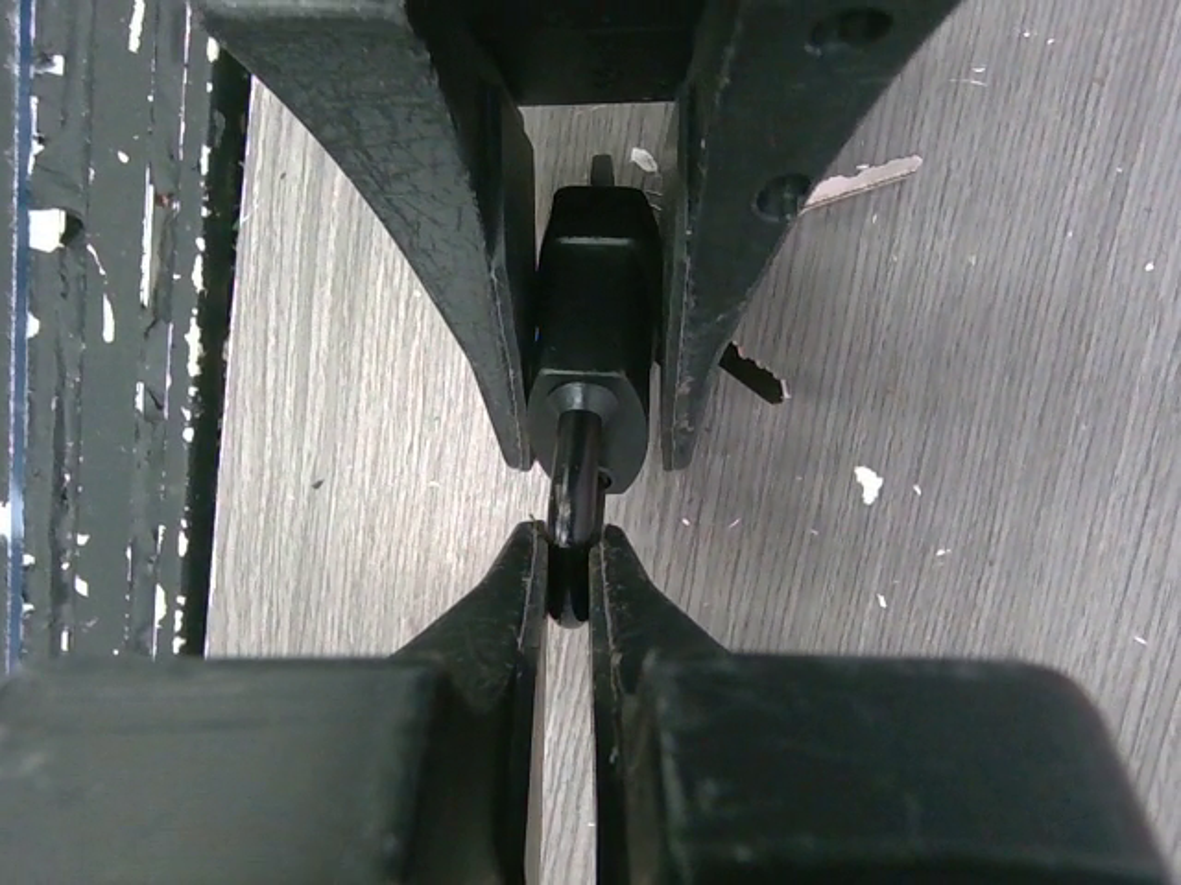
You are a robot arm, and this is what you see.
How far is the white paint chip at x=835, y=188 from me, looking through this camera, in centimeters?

17.9

